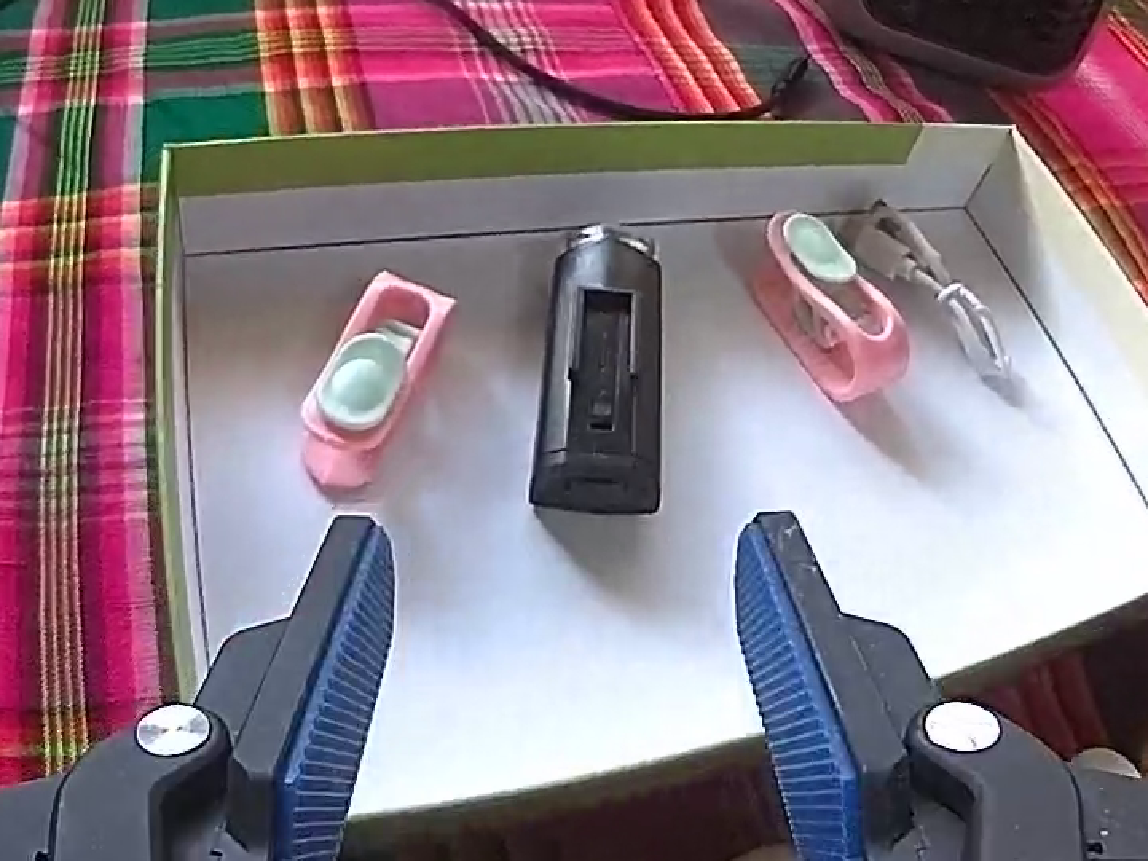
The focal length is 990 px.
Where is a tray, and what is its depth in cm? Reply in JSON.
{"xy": [1073, 324], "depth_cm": 25.8}
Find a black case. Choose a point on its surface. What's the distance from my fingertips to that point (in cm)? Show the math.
Where the fingertips would meet: at (558, 547), depth ≈ 13.1 cm
Black case: at (603, 388), depth ≈ 20.1 cm
Forward = object depth - fingertip depth = 20.1 - 13.1 = 7.0 cm
Right of the fingertips ≈ 0.9 cm
Down from the fingertips ≈ -1.5 cm
Distance = √(forward² + right² + down²) = √(7.0² + 0.9² + (-1.5)²) = 7.2 cm
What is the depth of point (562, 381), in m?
0.202
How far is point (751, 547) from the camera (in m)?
0.111
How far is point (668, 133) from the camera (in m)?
0.241
